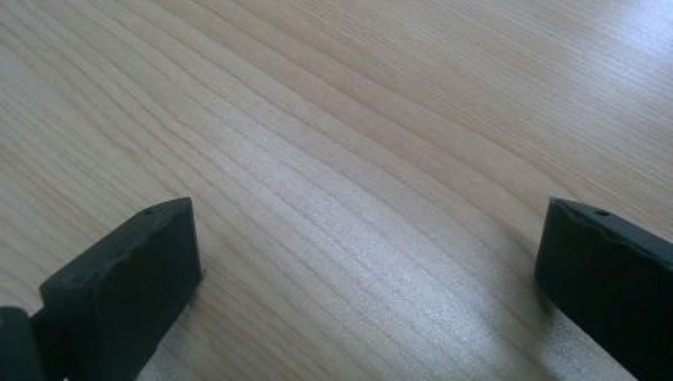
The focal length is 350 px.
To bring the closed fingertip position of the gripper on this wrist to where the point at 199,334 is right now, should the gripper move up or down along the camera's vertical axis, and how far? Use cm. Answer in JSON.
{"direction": "down", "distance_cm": 2.9}

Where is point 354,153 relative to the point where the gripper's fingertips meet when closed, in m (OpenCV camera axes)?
(-0.003, -0.021, 0.002)

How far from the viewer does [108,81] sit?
128mm

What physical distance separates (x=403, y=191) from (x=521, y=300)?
0.044 m

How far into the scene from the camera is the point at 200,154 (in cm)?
11.4

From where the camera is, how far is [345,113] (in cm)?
12.1

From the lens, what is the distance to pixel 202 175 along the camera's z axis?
11.1cm

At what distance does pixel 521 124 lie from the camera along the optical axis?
0.391 ft

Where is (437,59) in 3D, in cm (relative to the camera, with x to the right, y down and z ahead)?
(3.9, -5.1, 13.3)

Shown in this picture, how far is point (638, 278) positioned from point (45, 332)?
100mm

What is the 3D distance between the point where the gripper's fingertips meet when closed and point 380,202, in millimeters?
9

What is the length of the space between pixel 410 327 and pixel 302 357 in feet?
0.096

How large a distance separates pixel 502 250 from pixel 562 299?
24 millimetres

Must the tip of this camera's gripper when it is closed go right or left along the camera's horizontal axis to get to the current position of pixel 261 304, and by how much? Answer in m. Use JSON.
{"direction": "left", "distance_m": 0.029}

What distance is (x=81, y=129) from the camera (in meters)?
0.119

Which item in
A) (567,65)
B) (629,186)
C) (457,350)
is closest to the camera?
(457,350)

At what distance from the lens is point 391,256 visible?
0.326ft

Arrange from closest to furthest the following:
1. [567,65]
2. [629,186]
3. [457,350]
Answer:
[457,350]
[629,186]
[567,65]

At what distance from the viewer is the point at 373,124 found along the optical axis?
119mm

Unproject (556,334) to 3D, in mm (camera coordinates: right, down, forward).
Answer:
(58, 38, 90)

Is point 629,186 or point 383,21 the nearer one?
point 629,186

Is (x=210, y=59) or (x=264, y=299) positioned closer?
(x=264, y=299)

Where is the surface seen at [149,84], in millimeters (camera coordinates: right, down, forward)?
(-69, -40, 127)

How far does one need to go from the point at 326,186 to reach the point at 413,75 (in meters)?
0.057

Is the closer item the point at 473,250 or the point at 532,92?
the point at 473,250

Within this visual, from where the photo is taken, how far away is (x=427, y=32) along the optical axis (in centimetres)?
13.9

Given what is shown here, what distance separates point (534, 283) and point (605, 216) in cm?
3.1
